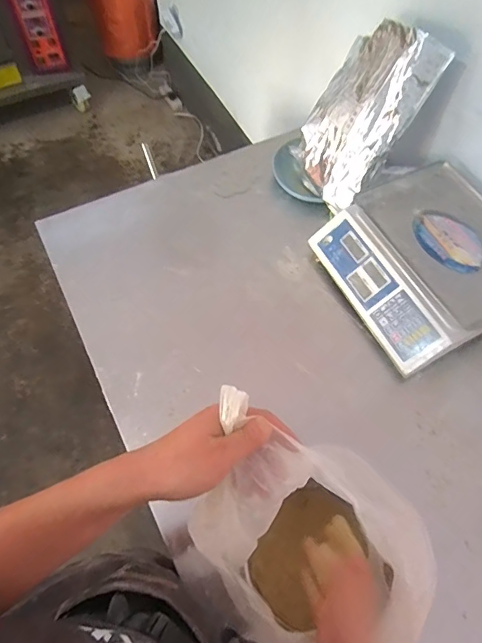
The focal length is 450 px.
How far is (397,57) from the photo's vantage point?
0.818m

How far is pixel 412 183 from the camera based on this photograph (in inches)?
34.95

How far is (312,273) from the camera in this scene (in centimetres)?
95.3

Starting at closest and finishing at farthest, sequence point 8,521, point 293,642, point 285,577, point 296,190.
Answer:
point 8,521 < point 285,577 < point 293,642 < point 296,190

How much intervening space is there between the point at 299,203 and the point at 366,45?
33.5 cm

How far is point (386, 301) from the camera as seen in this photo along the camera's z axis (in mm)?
882

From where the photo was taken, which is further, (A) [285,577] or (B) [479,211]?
(B) [479,211]

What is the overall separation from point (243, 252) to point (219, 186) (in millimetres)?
172

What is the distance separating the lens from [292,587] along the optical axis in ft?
2.012

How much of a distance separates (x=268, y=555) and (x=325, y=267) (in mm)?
549

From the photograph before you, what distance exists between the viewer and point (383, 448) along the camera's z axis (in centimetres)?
84.1

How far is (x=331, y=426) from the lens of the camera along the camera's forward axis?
903 millimetres

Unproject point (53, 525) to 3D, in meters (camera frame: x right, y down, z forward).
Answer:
(-0.146, 0.159, 0.352)

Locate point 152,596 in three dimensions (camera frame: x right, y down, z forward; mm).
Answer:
(-90, 281, 463)

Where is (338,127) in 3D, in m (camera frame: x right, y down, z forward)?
(0.200, -0.396, 0.926)

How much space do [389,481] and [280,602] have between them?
305mm

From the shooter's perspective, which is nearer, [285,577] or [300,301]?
[285,577]

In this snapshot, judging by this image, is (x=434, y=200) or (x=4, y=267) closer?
(x=434, y=200)

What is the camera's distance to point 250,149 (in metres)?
1.111

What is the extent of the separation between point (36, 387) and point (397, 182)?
136.2 centimetres

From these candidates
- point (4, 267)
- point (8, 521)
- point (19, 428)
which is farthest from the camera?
point (4, 267)

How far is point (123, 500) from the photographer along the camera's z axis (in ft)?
1.175

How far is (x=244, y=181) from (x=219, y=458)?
80.5 cm
